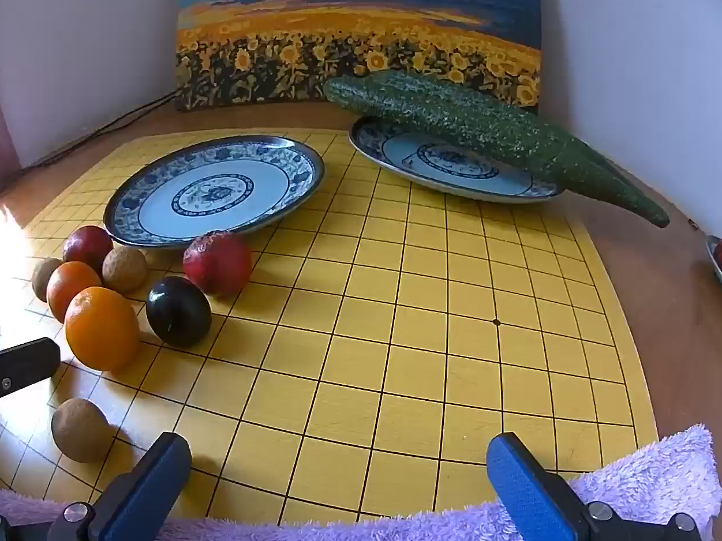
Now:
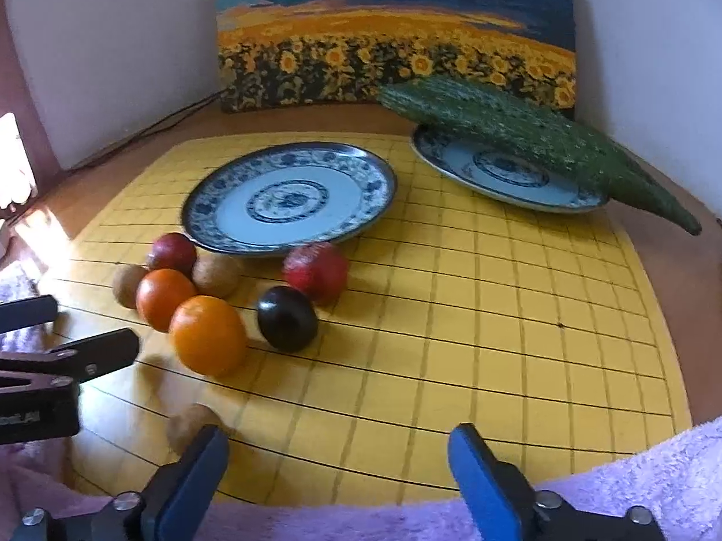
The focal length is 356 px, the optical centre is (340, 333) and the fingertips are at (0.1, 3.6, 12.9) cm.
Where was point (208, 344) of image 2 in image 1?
[95, 337]
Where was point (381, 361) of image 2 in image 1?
[277, 360]
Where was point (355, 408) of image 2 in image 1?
[242, 410]
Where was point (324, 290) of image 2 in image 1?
[221, 282]
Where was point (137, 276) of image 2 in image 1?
[51, 269]
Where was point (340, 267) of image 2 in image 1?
[242, 258]
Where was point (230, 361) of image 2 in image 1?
[120, 355]
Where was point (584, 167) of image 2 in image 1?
[536, 155]
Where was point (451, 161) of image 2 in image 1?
[392, 153]
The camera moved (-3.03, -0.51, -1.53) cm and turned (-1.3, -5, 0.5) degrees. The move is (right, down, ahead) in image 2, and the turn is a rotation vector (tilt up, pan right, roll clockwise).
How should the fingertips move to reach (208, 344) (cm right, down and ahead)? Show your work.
In image 1: (95, 337)
Lens distortion: too large to triangulate
Depth by eye ≈ 13.3 cm
Right of the camera ≈ -5.2 cm
Down from the camera ≈ 0.4 cm
From the fingertips = (right, down, depth) − fingertips = (-5.2, 0.4, 13.3) − (0.1, 3.6, 12.9) = (-5.3, -3.2, 0.4) cm
Would the fingertips close on that exact spot? no
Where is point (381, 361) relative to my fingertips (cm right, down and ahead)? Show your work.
In image 1: (277, 360)
Lens distortion: small
With the camera's turn undone = (277, 360) rotated by (1.3, 5, -0.5) degrees = (309, 352)
Disparity in x = 309 − 381 = -72 px
Pixels from centre = 309 − 340 = -31 px
Depth = (focal length × move right − pixels from centre × move ahead) ÷ disparity = (356 × (-3.03) − (-31) × (-1.53)) ÷ (-72) = (-1078.68 − 47.43) ÷ (-72) = -1126.11 ÷ (-72) = 15.6 cm
Right of the camera = (x − centre x) × depth ÷ focal length = (381 − 340) × 15.6 ÷ 356 = 1.8 cm
Down from the camera = (y − centre y) × depth ÷ focal length = (361 − 333) × 15.6 ÷ 356 = 1.2 cm
From the fingertips = (right, down, depth) − fingertips = (1.8, 1.2, 15.6) − (0.1, 3.6, 12.9) = (1.7, -2.4, 2.7) cm
Would the fingertips close on that exact spot? no
